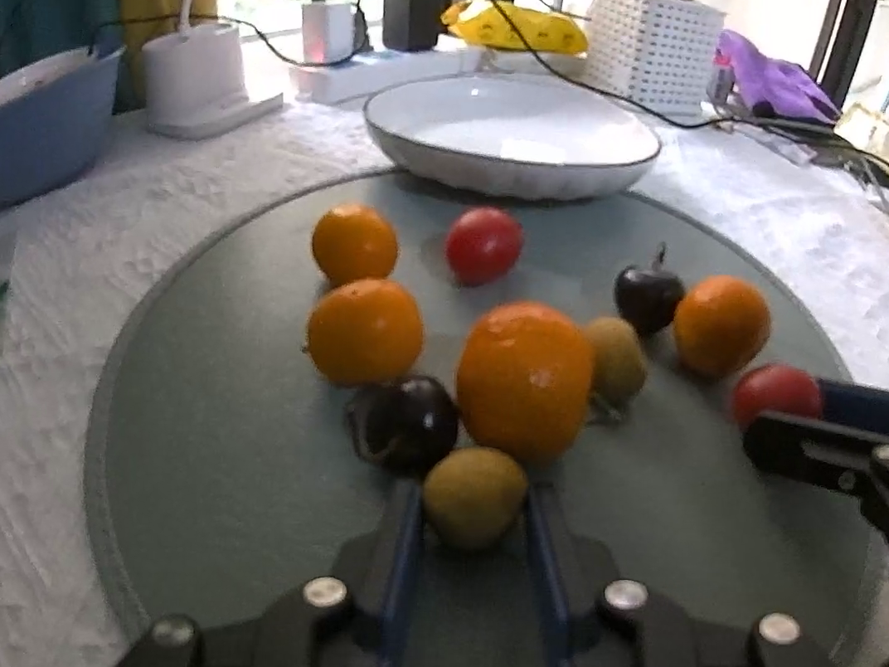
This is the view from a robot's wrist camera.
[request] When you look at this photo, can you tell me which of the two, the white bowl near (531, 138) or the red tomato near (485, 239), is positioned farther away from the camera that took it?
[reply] white bowl
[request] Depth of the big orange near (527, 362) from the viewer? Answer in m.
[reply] 0.124
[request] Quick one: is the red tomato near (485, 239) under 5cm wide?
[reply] Yes
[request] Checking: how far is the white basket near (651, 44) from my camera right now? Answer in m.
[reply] 0.347
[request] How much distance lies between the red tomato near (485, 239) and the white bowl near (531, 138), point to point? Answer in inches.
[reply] 6.4
